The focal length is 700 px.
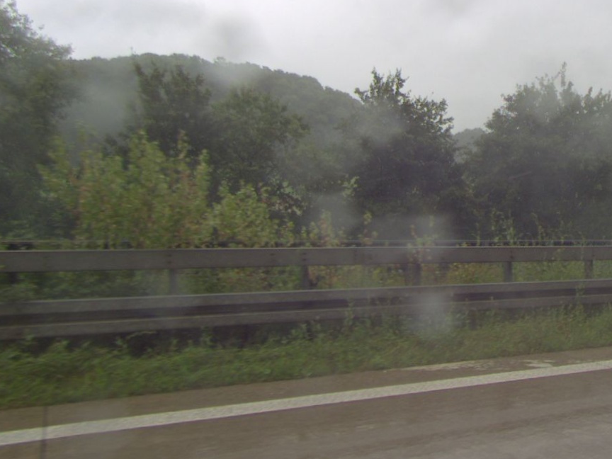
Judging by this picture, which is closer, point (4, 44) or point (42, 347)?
point (42, 347)

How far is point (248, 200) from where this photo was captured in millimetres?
7621

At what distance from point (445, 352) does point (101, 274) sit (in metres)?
3.46

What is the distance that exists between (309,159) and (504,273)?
77.4 feet

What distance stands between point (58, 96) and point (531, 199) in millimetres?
24139

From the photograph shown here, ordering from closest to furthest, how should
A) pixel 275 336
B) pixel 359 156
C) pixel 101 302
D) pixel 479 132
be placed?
pixel 101 302 → pixel 275 336 → pixel 359 156 → pixel 479 132

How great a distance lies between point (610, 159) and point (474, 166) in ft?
25.2

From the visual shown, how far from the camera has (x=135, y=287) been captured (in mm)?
6889

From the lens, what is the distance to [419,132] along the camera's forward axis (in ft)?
115

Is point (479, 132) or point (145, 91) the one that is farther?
point (479, 132)

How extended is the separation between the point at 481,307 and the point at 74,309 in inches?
162

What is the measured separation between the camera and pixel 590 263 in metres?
8.76

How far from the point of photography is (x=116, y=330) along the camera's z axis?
6.58 m

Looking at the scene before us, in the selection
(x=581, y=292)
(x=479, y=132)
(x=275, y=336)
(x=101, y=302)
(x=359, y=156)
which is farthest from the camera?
(x=479, y=132)

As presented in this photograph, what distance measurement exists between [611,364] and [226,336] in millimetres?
4033

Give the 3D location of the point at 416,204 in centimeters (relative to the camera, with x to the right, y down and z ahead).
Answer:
(543, -118, 3366)

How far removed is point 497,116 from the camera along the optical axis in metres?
37.5

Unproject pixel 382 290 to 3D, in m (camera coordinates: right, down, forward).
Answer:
(0.84, 0.63, 7.46)

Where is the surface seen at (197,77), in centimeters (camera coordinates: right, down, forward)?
(-448, -630, 3130)

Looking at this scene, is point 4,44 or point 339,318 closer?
point 339,318

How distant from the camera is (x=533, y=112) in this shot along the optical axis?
36.8m

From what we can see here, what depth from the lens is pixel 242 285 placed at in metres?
7.69

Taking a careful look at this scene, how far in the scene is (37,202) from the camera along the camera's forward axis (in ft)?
94.5
